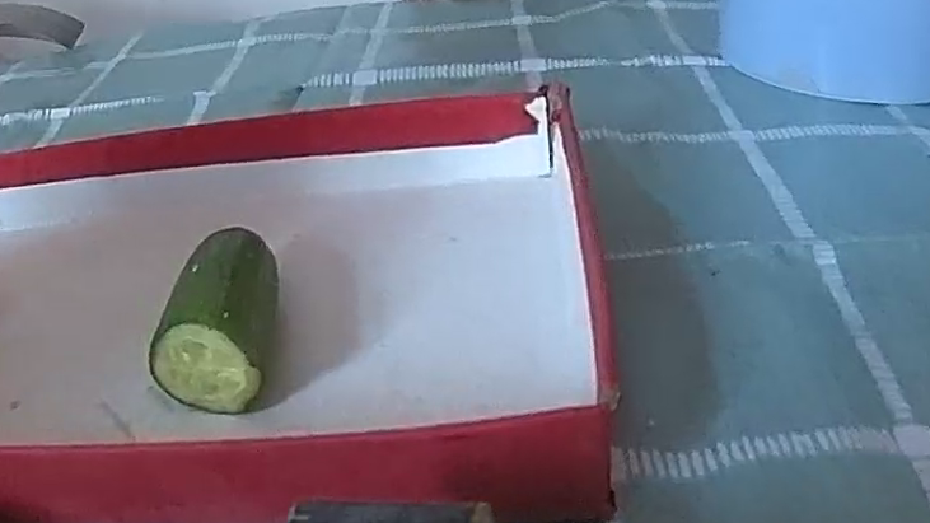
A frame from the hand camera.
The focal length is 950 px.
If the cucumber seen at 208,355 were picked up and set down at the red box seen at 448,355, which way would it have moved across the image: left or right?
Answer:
Right.
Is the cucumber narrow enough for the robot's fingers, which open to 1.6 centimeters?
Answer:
Nope.
